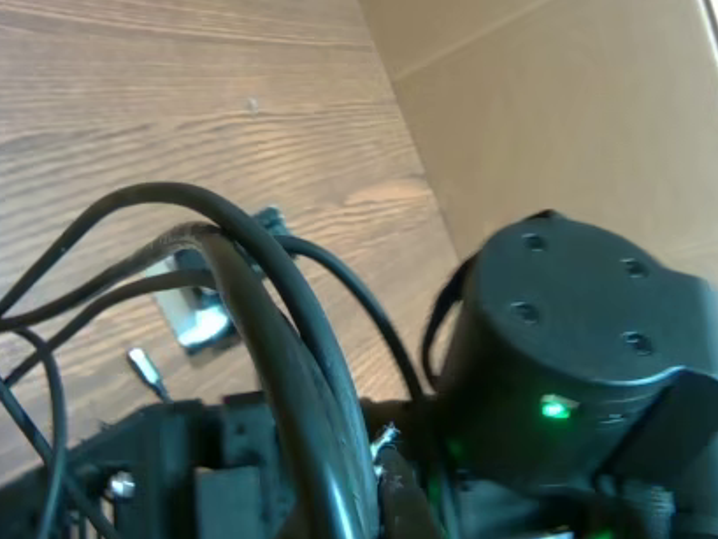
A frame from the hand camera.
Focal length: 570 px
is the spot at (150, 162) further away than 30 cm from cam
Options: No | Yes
Yes

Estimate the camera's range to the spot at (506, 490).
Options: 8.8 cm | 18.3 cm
18.3 cm

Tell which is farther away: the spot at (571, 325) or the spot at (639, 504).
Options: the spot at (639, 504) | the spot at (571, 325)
the spot at (639, 504)

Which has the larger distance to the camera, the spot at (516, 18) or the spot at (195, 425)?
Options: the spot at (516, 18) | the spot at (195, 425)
the spot at (516, 18)

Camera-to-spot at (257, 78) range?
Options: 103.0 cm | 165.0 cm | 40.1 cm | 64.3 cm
64.3 cm

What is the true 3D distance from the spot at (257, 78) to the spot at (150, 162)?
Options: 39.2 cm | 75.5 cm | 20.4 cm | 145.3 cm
20.4 cm

